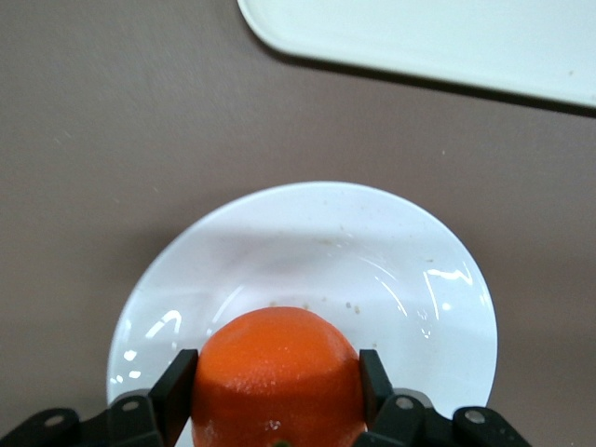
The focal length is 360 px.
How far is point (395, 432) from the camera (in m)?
0.09
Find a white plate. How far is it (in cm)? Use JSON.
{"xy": [348, 251], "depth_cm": 21.8}
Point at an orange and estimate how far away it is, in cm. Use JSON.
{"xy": [277, 374], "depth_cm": 13.1}
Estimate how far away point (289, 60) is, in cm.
20.4
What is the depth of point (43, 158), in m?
0.19
